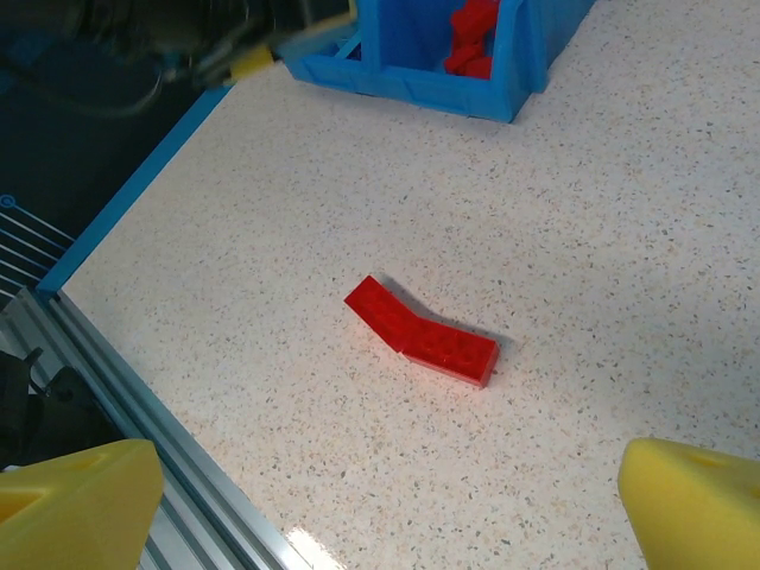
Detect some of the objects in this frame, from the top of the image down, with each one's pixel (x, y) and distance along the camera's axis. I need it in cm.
blue plastic bin: [399, 51], 47.5 cm
red toy brick: [456, 64], 46.4 cm
red toy brick: [480, 68], 44.5 cm
red toy brick: [388, 317], 37.1 cm
red toy brick: [463, 355], 33.5 cm

